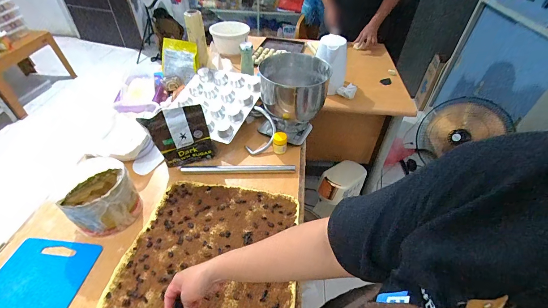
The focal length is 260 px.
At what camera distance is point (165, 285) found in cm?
57.5

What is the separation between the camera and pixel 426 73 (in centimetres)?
213.4

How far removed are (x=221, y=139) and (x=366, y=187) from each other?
1018 mm

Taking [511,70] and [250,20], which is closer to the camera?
[511,70]

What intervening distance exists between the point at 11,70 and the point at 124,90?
1867 millimetres

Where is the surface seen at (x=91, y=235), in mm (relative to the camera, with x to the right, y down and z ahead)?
(-453, 202, 654)

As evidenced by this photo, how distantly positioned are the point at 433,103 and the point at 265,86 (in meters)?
1.772

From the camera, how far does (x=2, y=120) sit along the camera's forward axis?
6.147 feet

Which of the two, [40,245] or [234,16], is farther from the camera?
[234,16]

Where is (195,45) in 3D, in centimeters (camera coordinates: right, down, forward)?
(-29.2, -40.2, 98.1)

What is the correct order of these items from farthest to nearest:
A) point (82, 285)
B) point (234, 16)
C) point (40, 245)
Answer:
point (234, 16) > point (40, 245) > point (82, 285)

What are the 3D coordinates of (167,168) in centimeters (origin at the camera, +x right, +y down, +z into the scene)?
(-32.3, 4.6, 80.2)

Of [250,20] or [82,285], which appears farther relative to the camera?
[250,20]

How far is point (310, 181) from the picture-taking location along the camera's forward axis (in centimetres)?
174.8

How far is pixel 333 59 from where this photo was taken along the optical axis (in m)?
1.158

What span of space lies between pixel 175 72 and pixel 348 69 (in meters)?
0.748

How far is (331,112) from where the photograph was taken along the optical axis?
1098 mm

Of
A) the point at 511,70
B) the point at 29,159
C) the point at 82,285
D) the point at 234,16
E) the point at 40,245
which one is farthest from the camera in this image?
the point at 234,16

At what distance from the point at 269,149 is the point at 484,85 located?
1.522m

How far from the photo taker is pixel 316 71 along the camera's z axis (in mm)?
906

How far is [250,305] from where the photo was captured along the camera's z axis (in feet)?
1.780

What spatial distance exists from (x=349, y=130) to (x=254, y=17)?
1.943 m

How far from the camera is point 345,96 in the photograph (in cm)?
109.0
